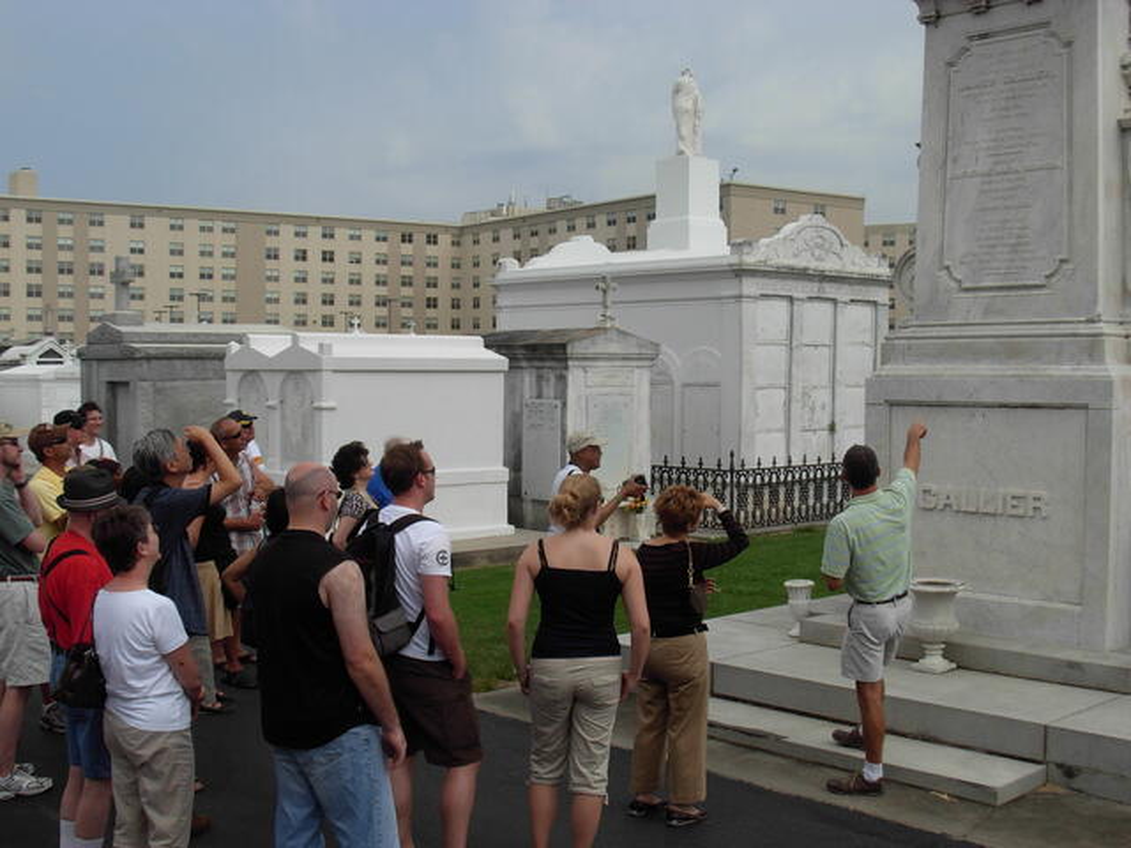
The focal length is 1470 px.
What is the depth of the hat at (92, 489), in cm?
585.0
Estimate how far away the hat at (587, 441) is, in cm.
955.0
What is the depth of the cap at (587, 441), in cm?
955.0
